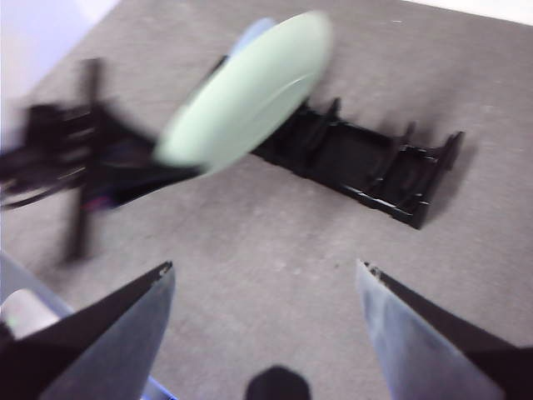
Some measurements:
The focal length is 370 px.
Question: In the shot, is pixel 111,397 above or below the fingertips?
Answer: In the shot, pixel 111,397 is below the fingertips.

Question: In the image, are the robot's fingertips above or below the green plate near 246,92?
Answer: The robot's fingertips appear below the green plate near 246,92 in the image.

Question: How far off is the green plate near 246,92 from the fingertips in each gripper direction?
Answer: You'd move 0.024 metres to the left, 0.039 metres up and 0.238 metres forward.

